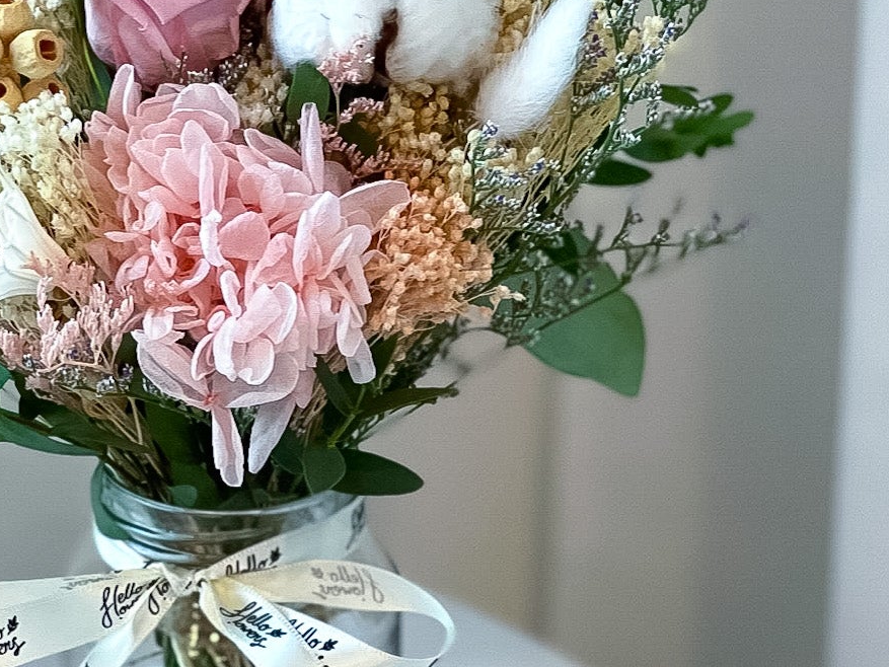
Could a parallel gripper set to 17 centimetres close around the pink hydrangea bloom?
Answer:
Yes.
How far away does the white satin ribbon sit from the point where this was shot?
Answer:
70.1 centimetres from the camera.
